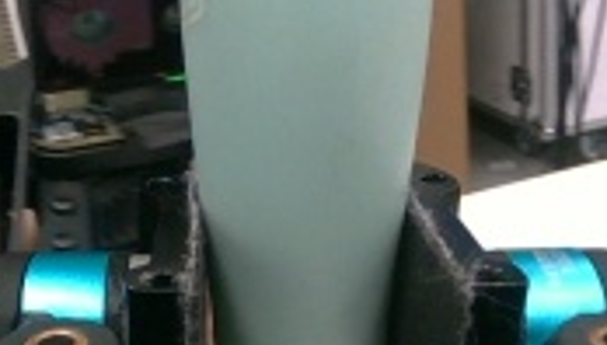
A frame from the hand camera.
From where the picture was taken, the handle located at <308, 210> is about 87 mm away.
The surface at <472, 22> is at a depth of 2382 mm.
Of the surface at <444, 228> and the surface at <120, 47>, nearest the camera position is the surface at <444, 228>.
The camera is separated from the surface at <238, 151> by 86 mm.
Measured in 3D, the distance from the surface at <120, 47> to the handle located at <308, 210> is 84 mm.
The range from the camera to the surface at <375, 252> is 93 mm.
